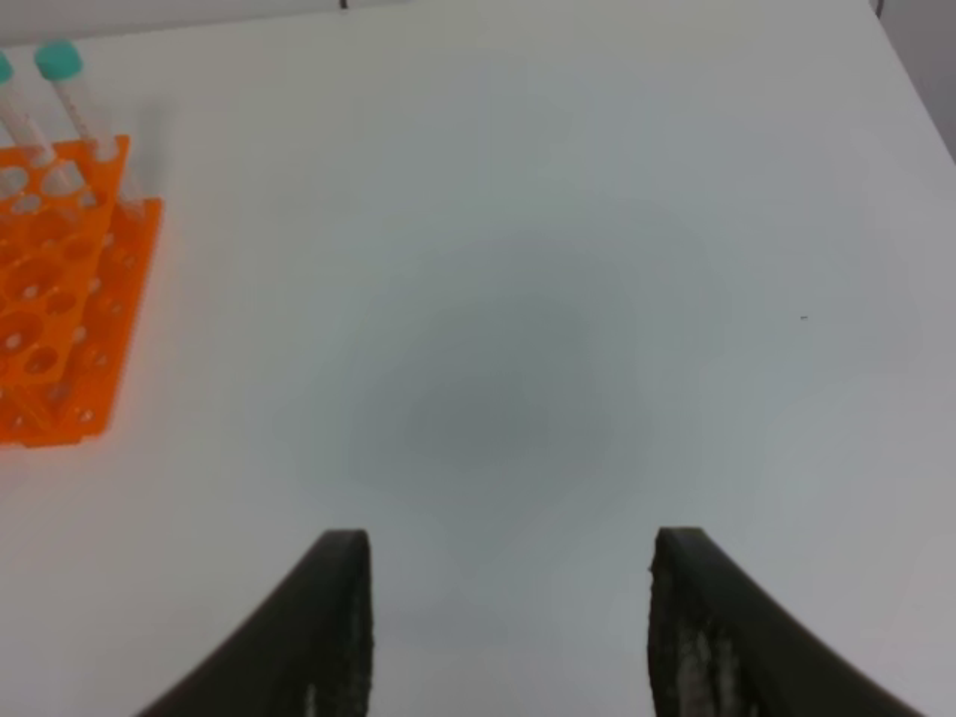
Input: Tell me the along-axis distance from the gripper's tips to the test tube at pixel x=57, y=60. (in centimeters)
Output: Approx. 37.9 cm.
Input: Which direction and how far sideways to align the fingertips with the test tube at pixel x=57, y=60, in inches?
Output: Best guess: 7.8 in to the left.
